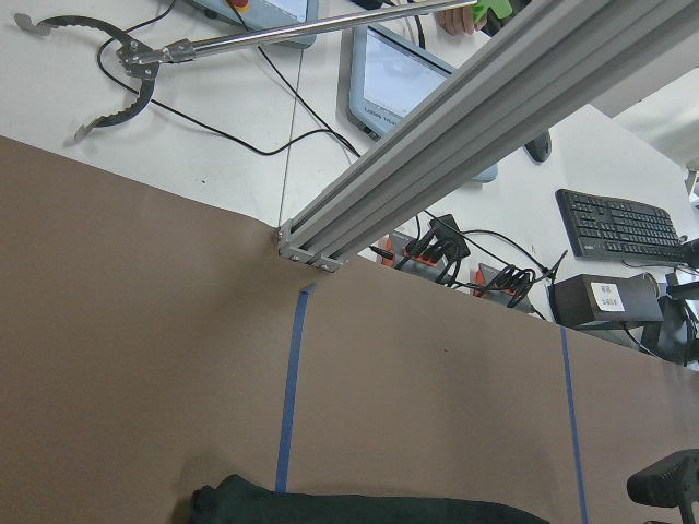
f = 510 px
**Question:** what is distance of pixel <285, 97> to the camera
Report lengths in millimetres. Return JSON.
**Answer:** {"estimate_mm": 715}

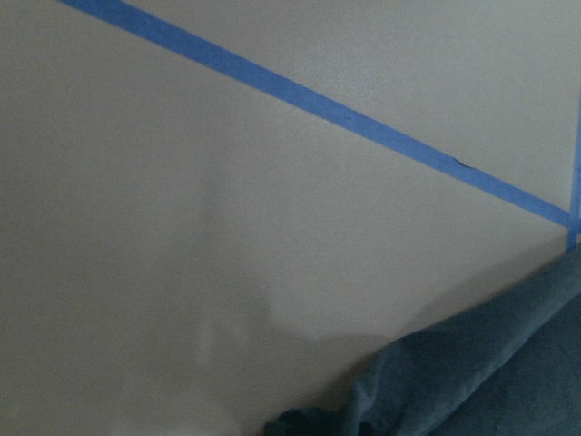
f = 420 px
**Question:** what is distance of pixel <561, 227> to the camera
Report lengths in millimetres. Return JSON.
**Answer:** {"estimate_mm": 254}

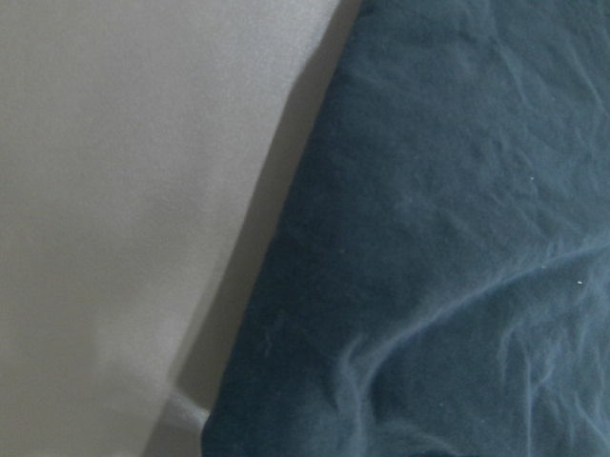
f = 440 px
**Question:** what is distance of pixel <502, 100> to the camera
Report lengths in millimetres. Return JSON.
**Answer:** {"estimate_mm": 187}

